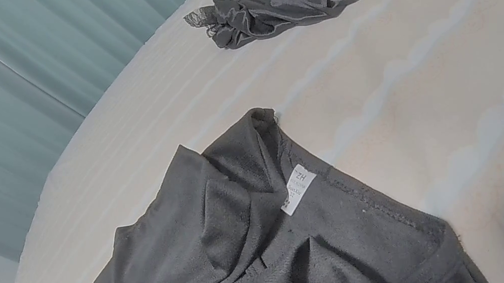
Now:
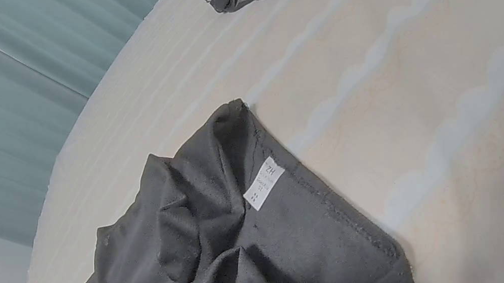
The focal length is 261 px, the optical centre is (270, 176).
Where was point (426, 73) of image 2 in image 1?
[419, 129]
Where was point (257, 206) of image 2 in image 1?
moved
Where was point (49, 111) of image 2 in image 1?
[45, 127]
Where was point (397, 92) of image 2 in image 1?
[391, 146]
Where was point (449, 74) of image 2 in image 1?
[441, 131]
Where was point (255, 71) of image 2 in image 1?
hidden
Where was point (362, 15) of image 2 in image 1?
[360, 66]
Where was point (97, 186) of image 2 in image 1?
[91, 211]
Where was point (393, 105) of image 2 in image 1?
[387, 159]
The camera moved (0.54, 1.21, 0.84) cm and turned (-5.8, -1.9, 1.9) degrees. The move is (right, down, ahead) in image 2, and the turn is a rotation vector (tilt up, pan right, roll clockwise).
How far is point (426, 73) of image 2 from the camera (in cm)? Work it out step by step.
Match in image 1: (419, 129)
Lens distortion: too large to triangulate
Depth ≈ 12.3 cm
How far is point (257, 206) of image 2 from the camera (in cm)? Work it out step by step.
Match in image 1: it moved, so can't triangulate
Depth ≈ 16.4 cm
